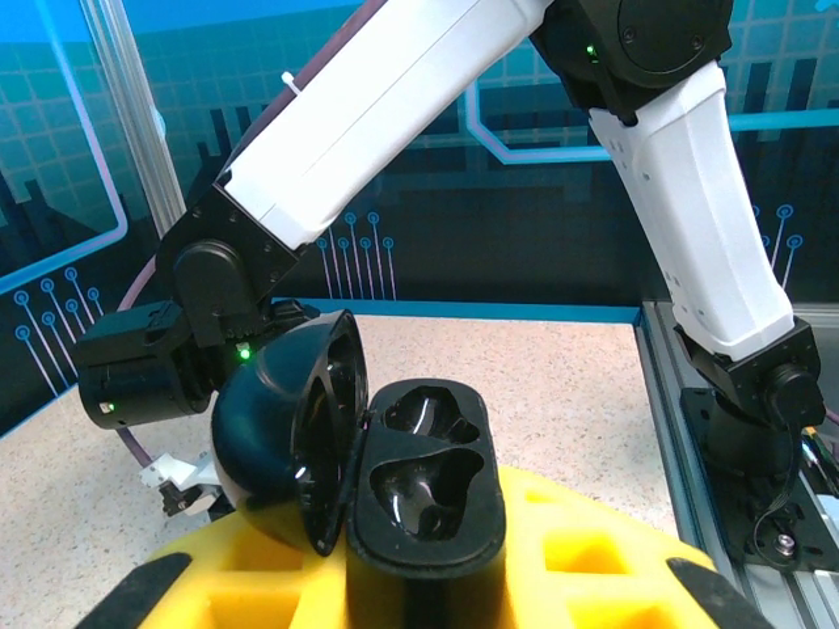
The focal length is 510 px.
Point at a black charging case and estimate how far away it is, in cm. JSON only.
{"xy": [312, 459], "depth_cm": 6.2}
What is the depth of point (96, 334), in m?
0.291
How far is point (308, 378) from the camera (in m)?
0.067
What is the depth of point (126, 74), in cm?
72.4
